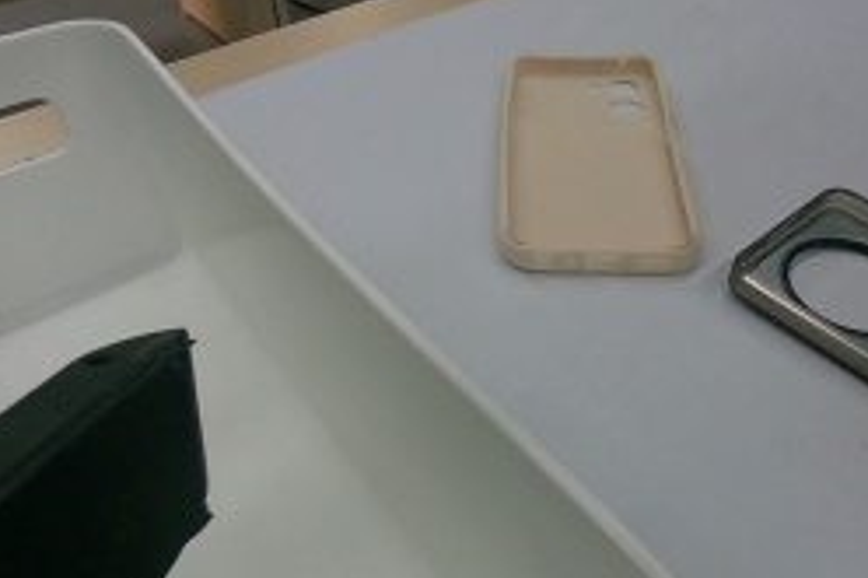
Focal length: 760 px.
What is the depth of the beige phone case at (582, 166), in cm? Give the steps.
True size ≈ 8.5 cm
Edges: (498, 166), (680, 166)
Apparent size = 680 − 498 = 182 px
Distance from the camera = focal length × true size ÷ apparent size = 760 × 8.5 ÷ 182 = 35.5 cm
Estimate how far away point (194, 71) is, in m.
0.476
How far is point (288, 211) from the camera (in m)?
0.176
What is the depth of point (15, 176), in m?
0.259
